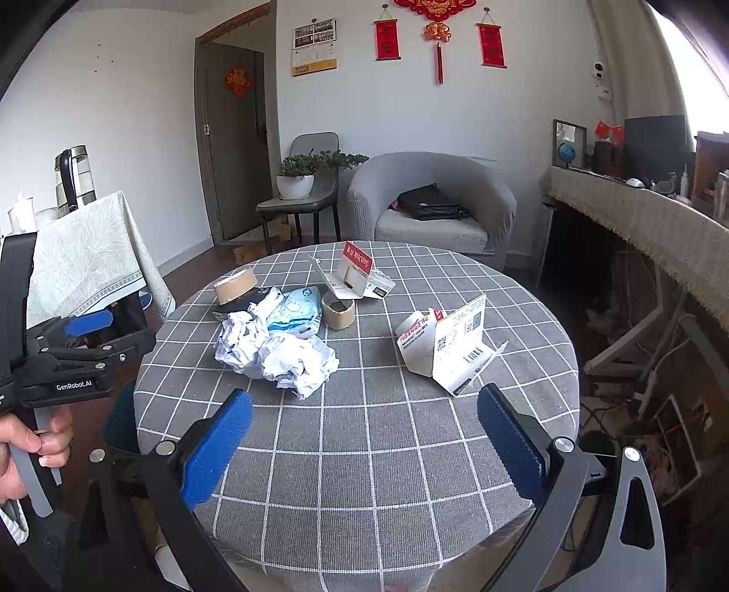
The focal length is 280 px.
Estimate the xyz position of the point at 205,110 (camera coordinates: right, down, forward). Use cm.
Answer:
(-138.0, -171.5, 169.3)

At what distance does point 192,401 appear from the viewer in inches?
7.83

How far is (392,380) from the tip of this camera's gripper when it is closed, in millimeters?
100

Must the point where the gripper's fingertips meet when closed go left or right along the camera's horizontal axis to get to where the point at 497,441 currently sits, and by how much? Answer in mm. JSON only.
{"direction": "right", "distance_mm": 48}

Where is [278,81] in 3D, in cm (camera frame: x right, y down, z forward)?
(-59.3, -156.5, 140.5)

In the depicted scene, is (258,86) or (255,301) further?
(258,86)

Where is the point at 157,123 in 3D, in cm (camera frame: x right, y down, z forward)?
(-158.1, -141.1, 135.0)

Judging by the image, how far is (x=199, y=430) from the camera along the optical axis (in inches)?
2.89

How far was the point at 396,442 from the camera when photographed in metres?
0.172

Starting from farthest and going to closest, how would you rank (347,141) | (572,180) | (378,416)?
(347,141) → (572,180) → (378,416)

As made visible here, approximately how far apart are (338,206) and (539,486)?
1855 millimetres

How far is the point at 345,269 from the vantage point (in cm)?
34.4

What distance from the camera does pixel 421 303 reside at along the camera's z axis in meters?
0.323

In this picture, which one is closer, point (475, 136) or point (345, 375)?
point (345, 375)

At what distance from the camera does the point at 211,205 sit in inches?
84.87

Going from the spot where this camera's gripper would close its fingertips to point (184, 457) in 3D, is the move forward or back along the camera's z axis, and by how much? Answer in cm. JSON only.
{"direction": "back", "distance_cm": 7.0}

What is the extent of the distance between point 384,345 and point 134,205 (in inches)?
86.56

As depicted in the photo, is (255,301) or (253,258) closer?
(255,301)

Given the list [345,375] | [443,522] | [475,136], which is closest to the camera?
[443,522]

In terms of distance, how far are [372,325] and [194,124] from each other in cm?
256.9

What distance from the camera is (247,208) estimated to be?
2561 mm

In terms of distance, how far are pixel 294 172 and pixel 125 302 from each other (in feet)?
3.405

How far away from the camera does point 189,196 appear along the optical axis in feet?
6.263

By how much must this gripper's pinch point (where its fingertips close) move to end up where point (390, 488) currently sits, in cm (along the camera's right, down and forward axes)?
(1.5, 7.3, 1.4)

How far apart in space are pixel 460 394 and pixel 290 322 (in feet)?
0.568

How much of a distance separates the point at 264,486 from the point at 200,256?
8.113ft

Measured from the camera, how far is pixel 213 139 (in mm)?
1916
